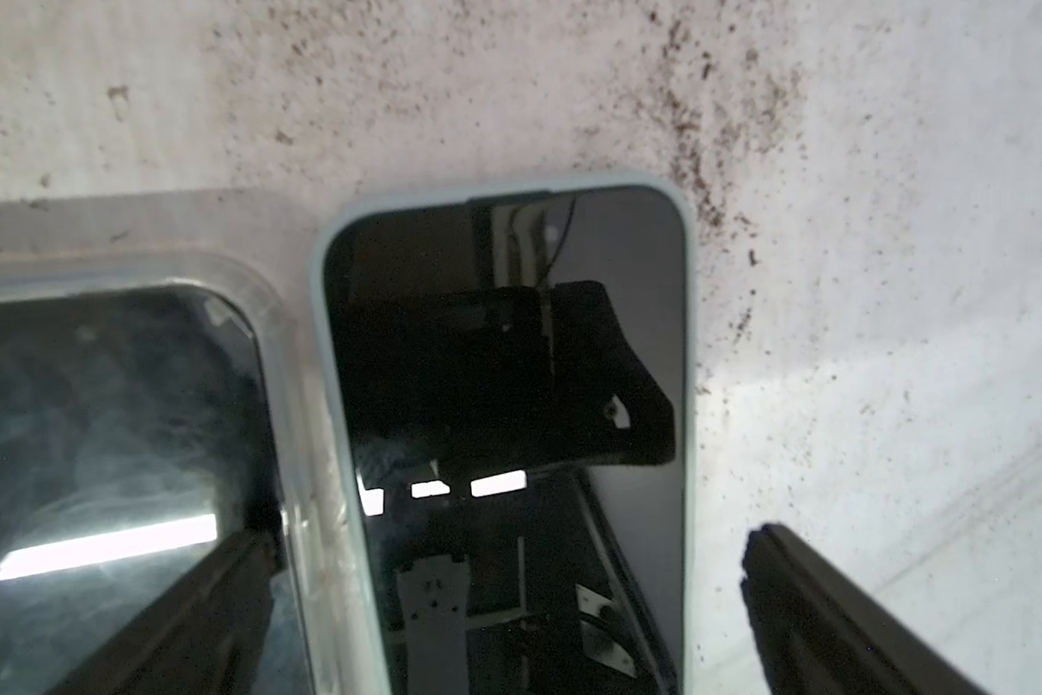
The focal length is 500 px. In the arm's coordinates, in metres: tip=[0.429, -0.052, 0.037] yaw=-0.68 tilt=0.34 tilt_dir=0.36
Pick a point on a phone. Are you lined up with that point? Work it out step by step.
Phone: pixel (500, 305)
Where the gripper would land: (493, 498)
Error right in the image ≈ 0.001 m
Error up in the image ≈ 0.042 m
Image right, in the arm's axes = (cos(yaw), sin(yaw)) = (cos(-0.68), sin(-0.68)) = (0.778, -0.629)
Image up, in the arm's axes = (-sin(yaw), cos(yaw)) = (0.629, 0.778)
Move = error right × image right + error up × image up = 0.001 × (0.778, -0.629) + 0.042 × (0.629, 0.778) = (0.027, 0.032) m
New position = tip + move = (0.429, -0.052) + (0.027, 0.032) = (0.456, -0.020) m
Length of the move = √(0.027² + 0.032²) = 0.042 m
Lined up (within 0.02 m)? 0.042 ≥ 0.02, so no
